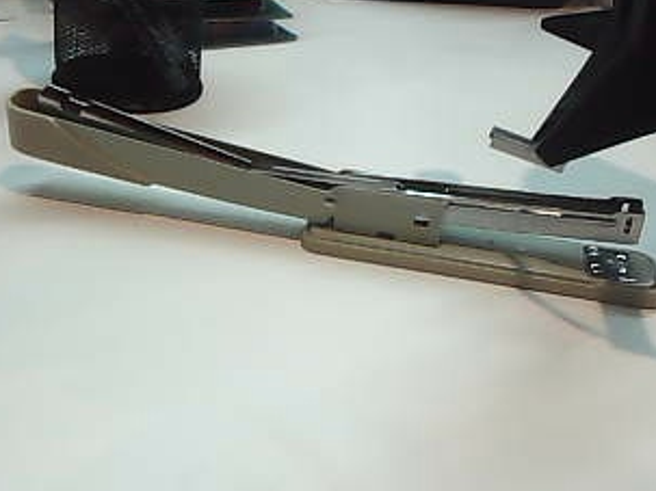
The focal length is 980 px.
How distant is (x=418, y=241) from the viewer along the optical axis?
1.406 feet

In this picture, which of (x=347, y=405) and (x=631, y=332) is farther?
(x=631, y=332)

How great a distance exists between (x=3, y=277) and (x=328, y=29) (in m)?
0.38

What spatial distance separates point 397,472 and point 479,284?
131mm

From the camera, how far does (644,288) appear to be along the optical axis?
0.42m

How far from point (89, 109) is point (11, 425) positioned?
6.65 inches

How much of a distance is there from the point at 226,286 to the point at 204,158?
65mm

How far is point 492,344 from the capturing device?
38.4 cm

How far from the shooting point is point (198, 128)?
0.53 meters

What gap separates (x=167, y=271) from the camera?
0.40m

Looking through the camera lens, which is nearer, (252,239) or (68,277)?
(68,277)

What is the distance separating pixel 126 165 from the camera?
43.6 centimetres

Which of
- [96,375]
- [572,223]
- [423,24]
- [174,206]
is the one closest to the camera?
[96,375]

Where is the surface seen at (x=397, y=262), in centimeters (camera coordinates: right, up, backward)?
(3.0, -0.8, -42.7)

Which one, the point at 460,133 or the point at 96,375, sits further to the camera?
the point at 460,133

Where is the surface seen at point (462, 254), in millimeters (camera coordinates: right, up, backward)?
(58, -4, -426)

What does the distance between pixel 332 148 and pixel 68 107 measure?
14.9 cm

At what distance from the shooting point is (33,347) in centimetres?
35.0

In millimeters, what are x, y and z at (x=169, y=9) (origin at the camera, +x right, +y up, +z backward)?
(-84, 125, -535)

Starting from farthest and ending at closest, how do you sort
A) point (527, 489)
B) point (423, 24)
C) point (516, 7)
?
point (516, 7)
point (423, 24)
point (527, 489)

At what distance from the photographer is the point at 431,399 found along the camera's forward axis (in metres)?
0.35

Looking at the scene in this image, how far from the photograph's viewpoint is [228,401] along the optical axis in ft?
1.10

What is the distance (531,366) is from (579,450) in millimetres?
48
